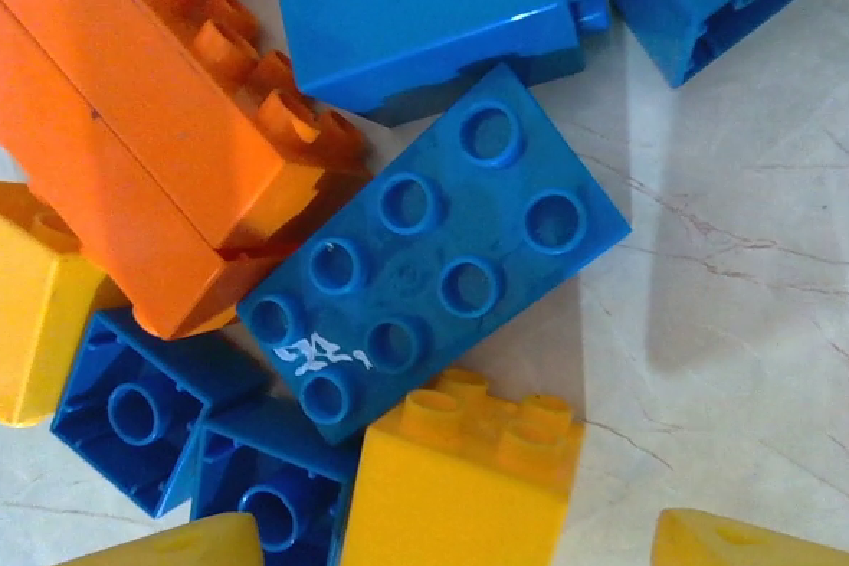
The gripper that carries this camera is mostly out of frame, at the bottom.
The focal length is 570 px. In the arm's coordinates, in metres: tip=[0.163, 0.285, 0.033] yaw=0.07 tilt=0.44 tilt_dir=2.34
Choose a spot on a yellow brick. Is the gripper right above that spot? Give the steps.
Yellow brick: at (453, 543)
Where the gripper would land: (455, 540)
Offset right in the image ≈ 0.002 m
Offset up in the image ≈ 0.003 m
Image right, in the arm's axes = (cos(yaw), sin(yaw)) = (cos(0.07), sin(0.07)) = (0.998, 0.070)
Image up, in the arm's axes = (-sin(yaw), cos(yaw)) = (-0.070, 0.998)
Move = offset right × image right + offset up × image up = 0.002 × (0.998, 0.070) + 0.003 × (-0.070, 0.998) = (0.002, 0.003) m
Goal = tip + move = (0.163, 0.285) + (0.002, 0.003) = (0.165, 0.288) m
Length of the move = √(0.002² + 0.003²) = 0.004 m
Lined up (within 0.02 m)? 0.004 < 0.02, so yes
